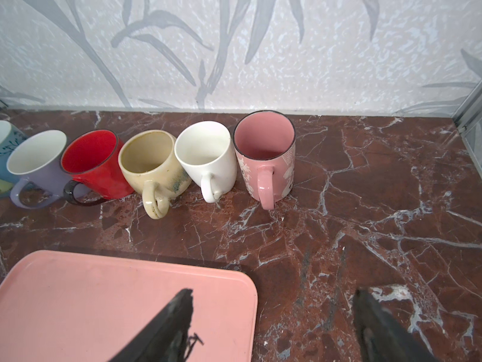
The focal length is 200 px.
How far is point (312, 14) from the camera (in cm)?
34.9
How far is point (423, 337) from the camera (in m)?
0.251
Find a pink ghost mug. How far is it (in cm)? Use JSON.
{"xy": [264, 134], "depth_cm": 32.4}
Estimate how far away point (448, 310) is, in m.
0.263
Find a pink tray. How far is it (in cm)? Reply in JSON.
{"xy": [72, 304], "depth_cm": 28.9}
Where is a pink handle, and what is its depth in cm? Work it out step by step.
Location: (264, 170)
Edges: (265, 165), (266, 209)
Span in the image = sqrt((266 - 265)^2 + (209 - 165)^2) = 44 px
True span ≈ 5.4 cm
Distance from the camera = focal length * true span / span in the image = 200 * 5.4 / 44 = 24.5 cm
